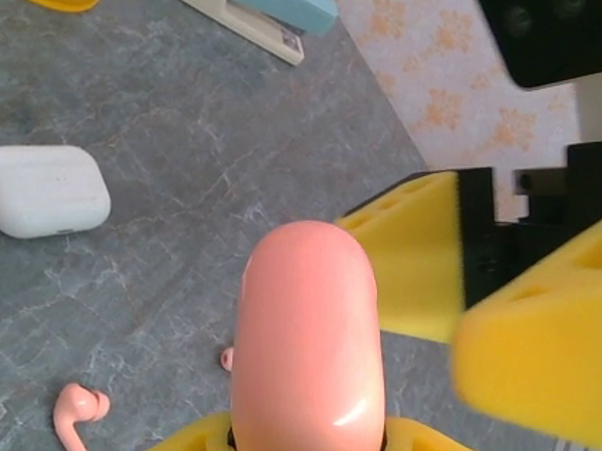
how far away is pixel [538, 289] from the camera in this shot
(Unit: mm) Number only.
92

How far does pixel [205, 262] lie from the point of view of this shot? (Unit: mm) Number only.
340

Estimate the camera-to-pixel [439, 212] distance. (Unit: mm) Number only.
176

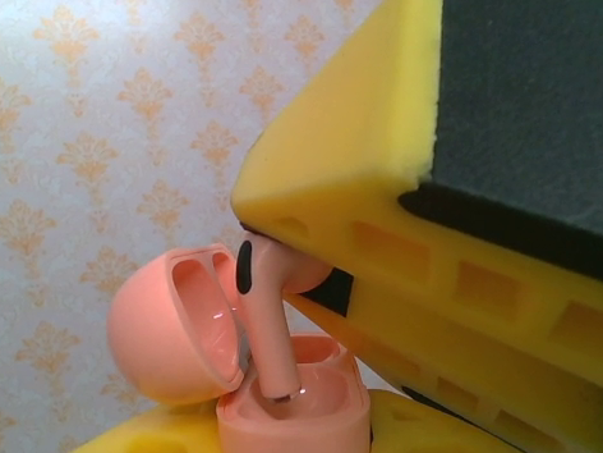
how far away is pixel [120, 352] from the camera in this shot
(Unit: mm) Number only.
64

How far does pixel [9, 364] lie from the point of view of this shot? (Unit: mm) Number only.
486

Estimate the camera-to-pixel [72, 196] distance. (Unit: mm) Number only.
510

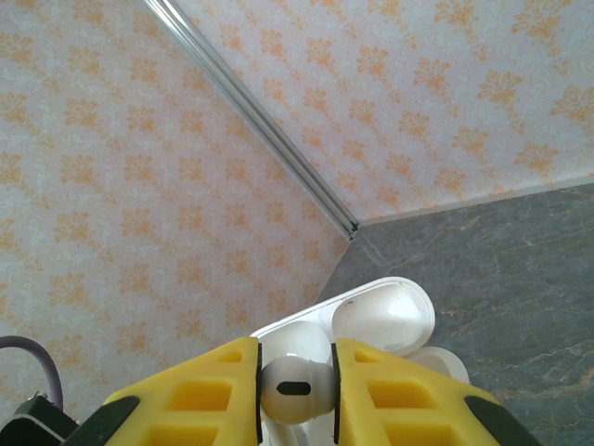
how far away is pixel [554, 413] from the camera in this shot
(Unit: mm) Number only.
323

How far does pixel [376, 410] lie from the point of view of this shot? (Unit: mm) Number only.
59

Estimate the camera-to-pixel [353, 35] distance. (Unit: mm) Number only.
555

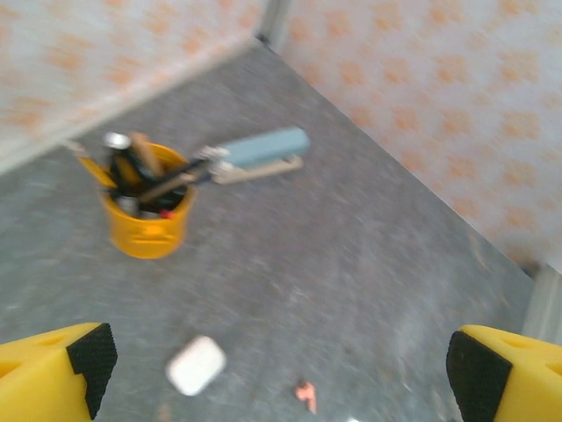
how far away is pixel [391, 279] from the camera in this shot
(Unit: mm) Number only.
535

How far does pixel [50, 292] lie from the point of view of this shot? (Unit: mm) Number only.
383

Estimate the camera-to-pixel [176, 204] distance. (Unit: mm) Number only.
365

